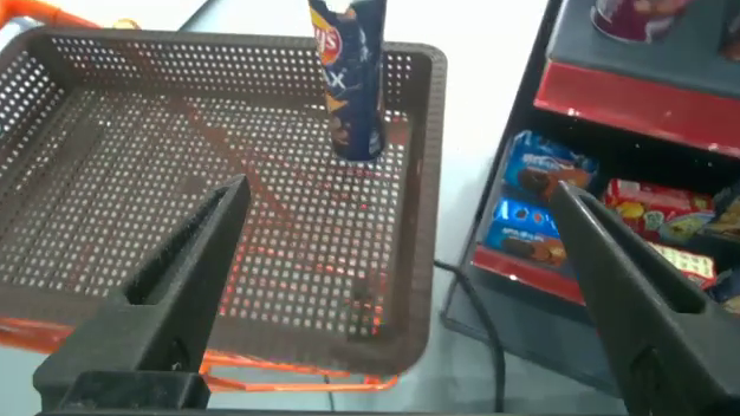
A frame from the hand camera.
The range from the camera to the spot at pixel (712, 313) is 3.1 inches.
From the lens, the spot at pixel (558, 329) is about 38.3 inches away.
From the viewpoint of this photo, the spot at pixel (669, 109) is 12.4 inches away.
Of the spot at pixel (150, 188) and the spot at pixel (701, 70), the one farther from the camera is the spot at pixel (150, 188).
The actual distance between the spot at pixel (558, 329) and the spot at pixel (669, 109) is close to 31.5 inches.
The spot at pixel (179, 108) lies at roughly 19.8 inches from the camera.
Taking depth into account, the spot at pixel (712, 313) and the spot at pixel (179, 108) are 21.7 inches apart.
